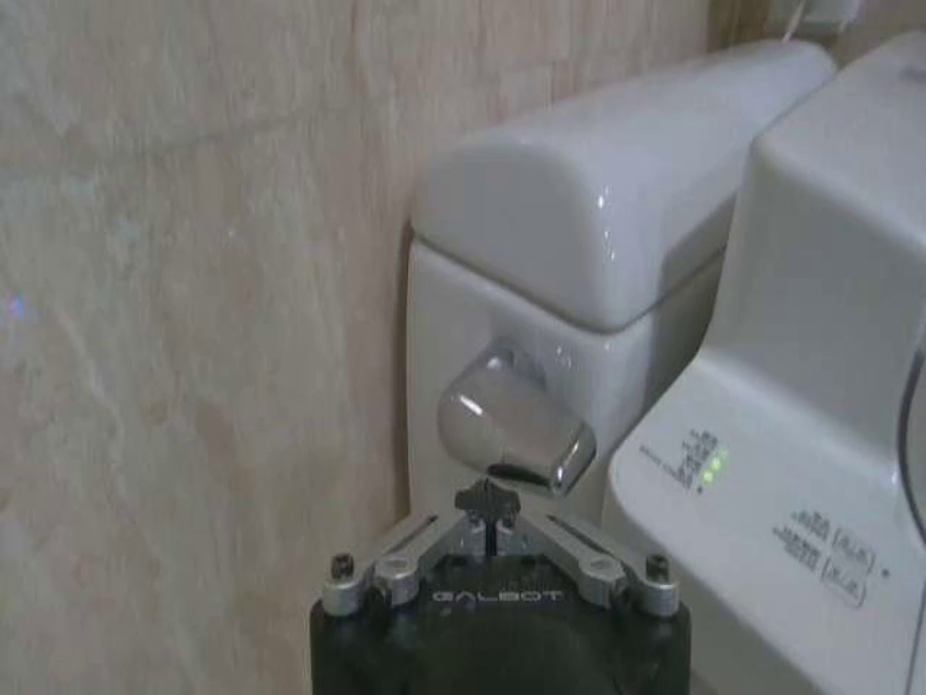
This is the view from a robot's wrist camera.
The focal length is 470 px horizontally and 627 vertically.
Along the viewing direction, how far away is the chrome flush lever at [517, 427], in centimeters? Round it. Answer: Estimated at 21 centimeters.
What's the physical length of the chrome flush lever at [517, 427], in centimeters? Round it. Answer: It comes to about 7 centimeters.
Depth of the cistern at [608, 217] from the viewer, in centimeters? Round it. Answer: It's 21 centimeters away.
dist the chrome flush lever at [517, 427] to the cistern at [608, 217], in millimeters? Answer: Looks like 82 millimeters.
